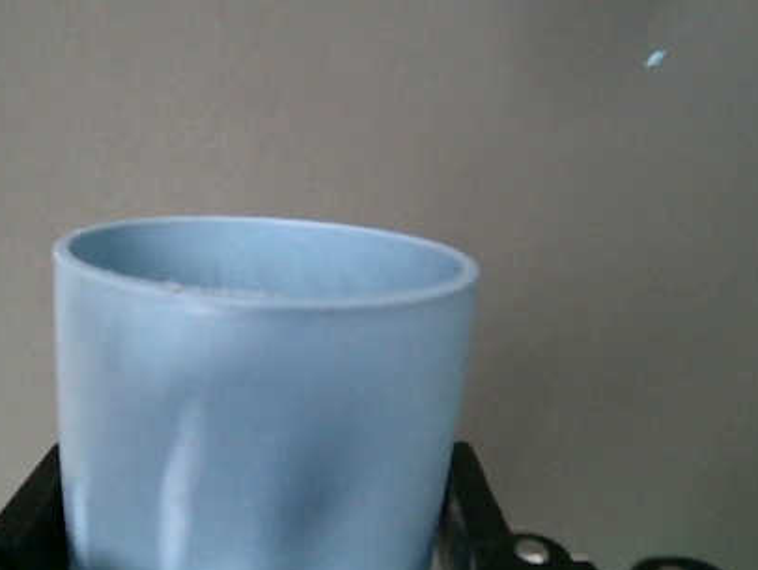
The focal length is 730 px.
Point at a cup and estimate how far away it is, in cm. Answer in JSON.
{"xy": [262, 370], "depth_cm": 9.2}
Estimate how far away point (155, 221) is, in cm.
15.5
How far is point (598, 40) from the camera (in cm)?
38.3
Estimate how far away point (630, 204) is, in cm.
41.0
